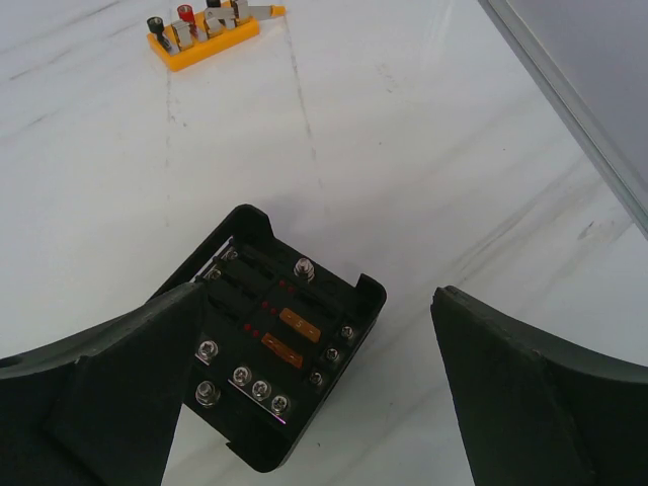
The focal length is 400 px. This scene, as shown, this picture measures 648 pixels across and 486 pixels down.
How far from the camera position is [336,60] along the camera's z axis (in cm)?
29.7

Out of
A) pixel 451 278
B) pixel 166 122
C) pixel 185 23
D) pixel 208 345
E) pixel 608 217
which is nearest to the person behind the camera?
pixel 208 345

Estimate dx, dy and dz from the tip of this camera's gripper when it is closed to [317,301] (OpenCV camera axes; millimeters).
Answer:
(1, 7, 29)

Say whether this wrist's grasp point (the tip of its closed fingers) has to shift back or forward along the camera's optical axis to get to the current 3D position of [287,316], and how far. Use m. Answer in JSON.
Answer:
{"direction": "forward", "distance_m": 0.026}

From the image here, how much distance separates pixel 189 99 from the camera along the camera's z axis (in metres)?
0.28

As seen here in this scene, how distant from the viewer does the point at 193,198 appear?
0.23m

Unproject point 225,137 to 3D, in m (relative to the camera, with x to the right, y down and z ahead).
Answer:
(-0.066, -0.071, 0.259)

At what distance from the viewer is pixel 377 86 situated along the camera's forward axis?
0.933ft

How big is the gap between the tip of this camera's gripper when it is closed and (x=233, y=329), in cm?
4.5

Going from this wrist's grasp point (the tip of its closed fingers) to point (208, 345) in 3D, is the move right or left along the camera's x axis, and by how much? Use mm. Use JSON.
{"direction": "left", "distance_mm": 44}

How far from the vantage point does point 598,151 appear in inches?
10.21

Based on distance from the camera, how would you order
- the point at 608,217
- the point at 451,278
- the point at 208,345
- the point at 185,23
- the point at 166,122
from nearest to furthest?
1. the point at 208,345
2. the point at 451,278
3. the point at 608,217
4. the point at 166,122
5. the point at 185,23

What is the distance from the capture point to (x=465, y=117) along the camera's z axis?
0.27 m

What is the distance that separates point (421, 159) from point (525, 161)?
0.07 m

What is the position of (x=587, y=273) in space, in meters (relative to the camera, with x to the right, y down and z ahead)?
(0.143, 0.015, 0.216)

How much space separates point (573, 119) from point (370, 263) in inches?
7.31

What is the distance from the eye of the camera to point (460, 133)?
26.4 cm

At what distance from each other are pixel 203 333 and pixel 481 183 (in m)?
0.18

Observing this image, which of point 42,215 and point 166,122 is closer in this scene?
point 42,215

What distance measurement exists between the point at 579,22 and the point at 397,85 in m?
0.13

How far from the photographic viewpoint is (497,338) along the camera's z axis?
9.6cm

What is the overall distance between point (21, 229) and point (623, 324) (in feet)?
1.09

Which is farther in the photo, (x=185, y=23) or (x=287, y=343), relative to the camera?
(x=185, y=23)

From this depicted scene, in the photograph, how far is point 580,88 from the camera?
27.2 cm

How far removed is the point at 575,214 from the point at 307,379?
187 mm

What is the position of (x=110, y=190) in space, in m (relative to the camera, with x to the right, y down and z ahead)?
(-0.130, -0.033, 0.237)
